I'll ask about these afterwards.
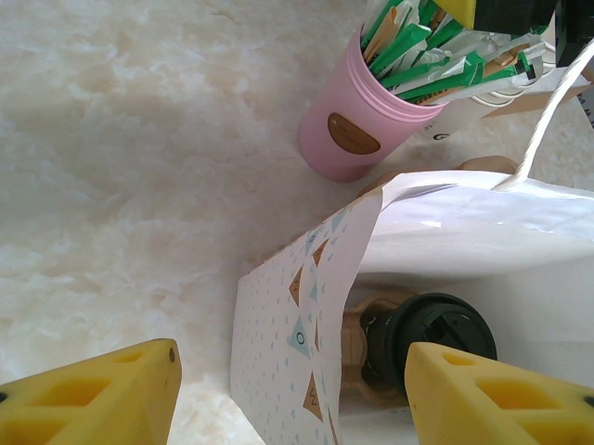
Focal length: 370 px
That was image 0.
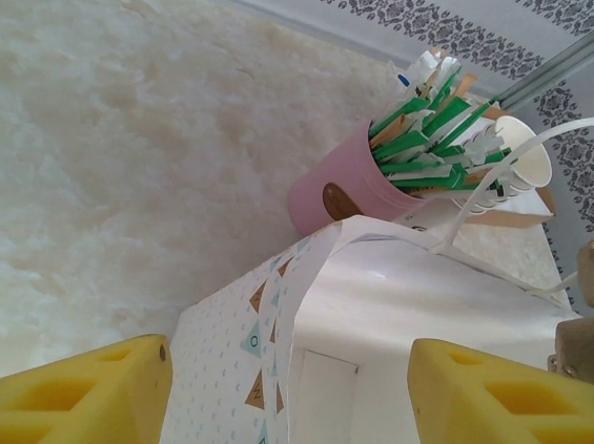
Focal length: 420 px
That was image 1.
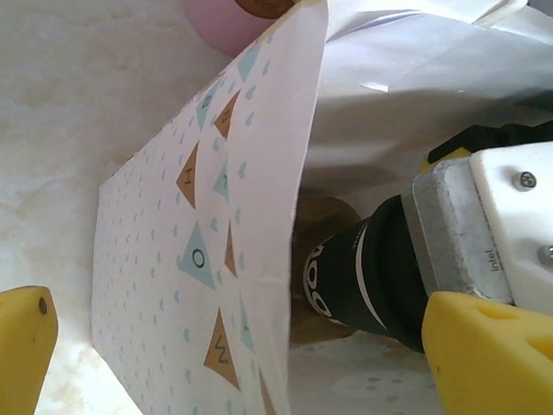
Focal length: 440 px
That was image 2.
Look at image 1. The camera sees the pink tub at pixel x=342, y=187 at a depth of 16.5 inches.
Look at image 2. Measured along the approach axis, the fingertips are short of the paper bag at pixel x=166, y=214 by 3.0 inches.
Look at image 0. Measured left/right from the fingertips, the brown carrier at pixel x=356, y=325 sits 2.4 inches to the right.
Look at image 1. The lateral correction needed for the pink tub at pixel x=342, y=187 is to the right.
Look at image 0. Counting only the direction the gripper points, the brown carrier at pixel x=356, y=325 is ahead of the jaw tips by 8.1 inches.
